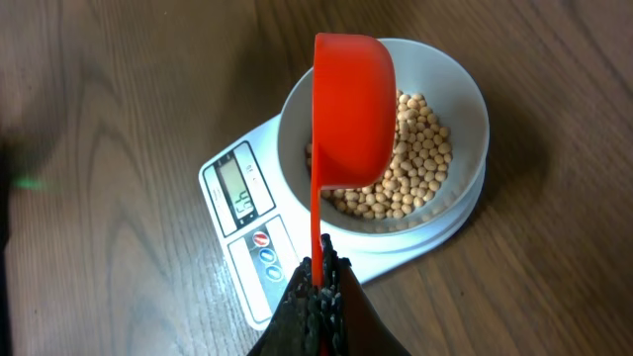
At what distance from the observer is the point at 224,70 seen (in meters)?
0.334

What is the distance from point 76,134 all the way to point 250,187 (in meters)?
0.258

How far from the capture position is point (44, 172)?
1.235ft

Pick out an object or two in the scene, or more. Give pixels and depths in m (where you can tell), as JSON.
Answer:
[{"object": "scoop", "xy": [352, 109]}, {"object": "bowl", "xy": [465, 109], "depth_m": 0.183}, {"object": "beans", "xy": [415, 169], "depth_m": 0.206}, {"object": "scale", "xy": [247, 232], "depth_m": 0.263}]

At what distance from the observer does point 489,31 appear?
0.263m

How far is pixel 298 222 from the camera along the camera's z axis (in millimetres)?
247

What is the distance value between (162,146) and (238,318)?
0.621 ft

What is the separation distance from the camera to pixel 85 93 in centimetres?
38.8

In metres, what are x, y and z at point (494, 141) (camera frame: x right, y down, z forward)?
(0.137, -0.026, 0.242)

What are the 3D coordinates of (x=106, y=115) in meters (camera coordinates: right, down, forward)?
(-0.240, -0.071, 0.369)

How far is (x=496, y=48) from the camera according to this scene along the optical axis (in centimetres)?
25.8

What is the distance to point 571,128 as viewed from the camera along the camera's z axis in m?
0.229

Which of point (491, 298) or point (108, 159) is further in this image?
point (108, 159)

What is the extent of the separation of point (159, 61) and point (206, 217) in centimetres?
19.7

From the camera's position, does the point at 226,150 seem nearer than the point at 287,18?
Yes

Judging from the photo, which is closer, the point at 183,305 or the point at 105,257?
the point at 183,305

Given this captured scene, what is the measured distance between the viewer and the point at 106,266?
31.7cm
